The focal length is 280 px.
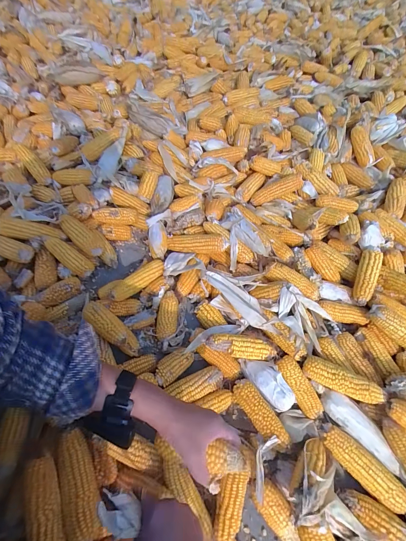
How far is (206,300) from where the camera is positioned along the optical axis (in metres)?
0.67

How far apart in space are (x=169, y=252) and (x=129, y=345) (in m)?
0.27

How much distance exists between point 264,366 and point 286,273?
229 millimetres

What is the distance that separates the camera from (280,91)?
127.3cm

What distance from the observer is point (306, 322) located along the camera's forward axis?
0.66m

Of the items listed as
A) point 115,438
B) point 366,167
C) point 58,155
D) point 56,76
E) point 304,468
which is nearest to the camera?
point 115,438

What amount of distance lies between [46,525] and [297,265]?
68.5cm

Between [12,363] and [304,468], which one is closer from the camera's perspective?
[12,363]

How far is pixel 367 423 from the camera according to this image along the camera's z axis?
550mm

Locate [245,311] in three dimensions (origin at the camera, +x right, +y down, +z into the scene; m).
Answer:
(0.096, 0.092, 0.624)

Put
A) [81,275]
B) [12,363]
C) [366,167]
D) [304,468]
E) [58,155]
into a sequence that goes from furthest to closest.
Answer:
1. [366,167]
2. [58,155]
3. [81,275]
4. [304,468]
5. [12,363]

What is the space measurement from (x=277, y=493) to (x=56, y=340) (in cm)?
45.8

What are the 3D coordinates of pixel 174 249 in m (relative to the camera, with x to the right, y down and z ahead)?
(-0.077, -0.055, 0.744)

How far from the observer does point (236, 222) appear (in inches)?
28.32

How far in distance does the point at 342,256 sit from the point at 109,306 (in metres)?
0.64

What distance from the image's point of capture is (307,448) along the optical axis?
0.51 metres

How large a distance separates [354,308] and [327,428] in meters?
0.30

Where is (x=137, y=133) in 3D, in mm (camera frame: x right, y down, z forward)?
(-226, -468, 945)

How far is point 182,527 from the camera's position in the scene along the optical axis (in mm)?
316

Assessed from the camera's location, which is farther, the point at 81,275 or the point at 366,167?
the point at 366,167

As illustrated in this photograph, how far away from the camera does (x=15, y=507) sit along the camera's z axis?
431mm

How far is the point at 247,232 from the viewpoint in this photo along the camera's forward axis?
715 millimetres

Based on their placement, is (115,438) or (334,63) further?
(334,63)
